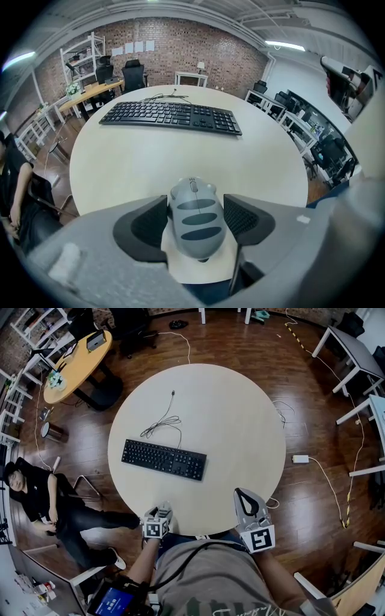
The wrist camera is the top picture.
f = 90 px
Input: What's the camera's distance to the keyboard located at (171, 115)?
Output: about 0.24 metres
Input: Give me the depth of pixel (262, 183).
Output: about 0.15 metres
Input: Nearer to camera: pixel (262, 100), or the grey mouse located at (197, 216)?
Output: the grey mouse located at (197, 216)
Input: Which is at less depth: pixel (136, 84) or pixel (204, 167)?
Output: pixel (204, 167)
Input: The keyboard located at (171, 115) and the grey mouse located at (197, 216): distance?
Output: about 0.24 metres
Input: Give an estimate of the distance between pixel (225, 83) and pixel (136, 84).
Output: about 2.87 metres
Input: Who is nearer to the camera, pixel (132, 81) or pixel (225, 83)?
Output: pixel (132, 81)
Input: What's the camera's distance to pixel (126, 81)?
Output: about 1.41 metres
